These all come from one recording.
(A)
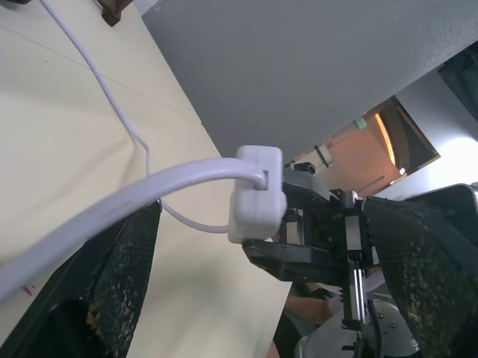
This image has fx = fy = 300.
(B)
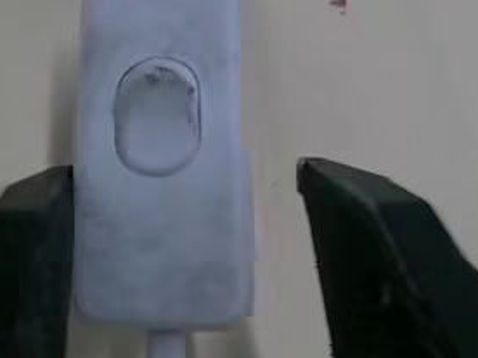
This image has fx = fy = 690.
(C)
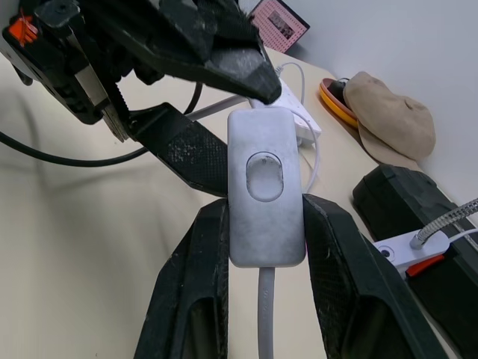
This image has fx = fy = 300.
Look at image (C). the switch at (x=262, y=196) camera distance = 94 millimeters
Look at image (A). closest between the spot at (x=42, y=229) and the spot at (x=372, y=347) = the spot at (x=42, y=229)
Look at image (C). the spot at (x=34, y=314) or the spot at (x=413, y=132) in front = the spot at (x=34, y=314)
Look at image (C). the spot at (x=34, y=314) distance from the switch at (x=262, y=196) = 144 millimeters
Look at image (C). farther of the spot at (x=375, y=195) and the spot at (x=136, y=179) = the spot at (x=375, y=195)
